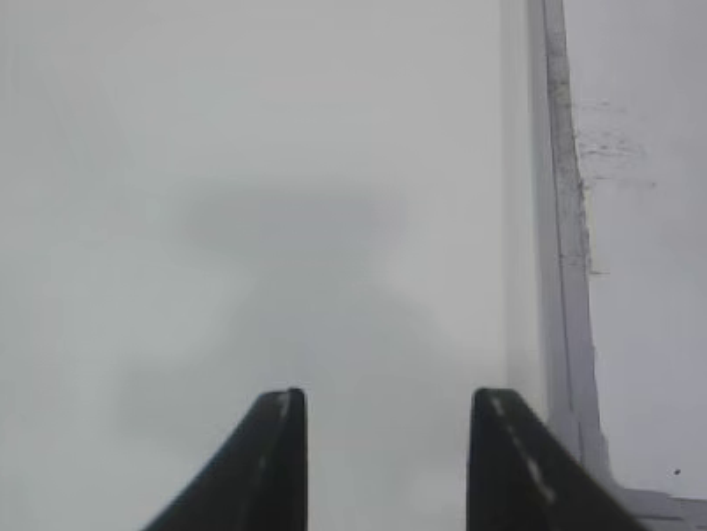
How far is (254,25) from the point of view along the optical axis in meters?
0.493

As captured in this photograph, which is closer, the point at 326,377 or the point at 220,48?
the point at 326,377

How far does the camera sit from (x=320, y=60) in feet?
1.547

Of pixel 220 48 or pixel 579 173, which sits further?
pixel 220 48

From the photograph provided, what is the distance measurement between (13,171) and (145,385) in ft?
0.500

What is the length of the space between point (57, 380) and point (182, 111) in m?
0.161

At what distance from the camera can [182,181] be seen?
425 mm

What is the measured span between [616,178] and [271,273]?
16.3 cm

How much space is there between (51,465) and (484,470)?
27.3cm

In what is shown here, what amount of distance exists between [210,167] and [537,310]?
176 millimetres

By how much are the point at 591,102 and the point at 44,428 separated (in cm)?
29.0

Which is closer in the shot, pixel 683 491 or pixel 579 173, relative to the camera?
pixel 683 491

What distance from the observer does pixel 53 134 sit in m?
0.452

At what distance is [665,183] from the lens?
0.390 m

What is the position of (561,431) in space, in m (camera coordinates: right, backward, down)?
(0.077, -0.322, 0.061)

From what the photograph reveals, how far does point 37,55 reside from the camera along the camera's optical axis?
1.616 feet

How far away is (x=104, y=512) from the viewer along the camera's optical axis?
0.327m

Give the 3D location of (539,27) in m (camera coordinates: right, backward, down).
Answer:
(0.101, -0.464, -0.130)

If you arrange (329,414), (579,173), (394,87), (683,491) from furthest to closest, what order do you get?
(394,87), (579,173), (329,414), (683,491)

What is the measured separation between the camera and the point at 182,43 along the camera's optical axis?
489 millimetres

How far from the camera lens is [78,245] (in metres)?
0.406

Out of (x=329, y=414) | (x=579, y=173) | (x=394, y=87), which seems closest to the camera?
(x=329, y=414)

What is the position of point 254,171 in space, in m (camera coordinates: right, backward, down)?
(-0.049, -0.426, -0.047)
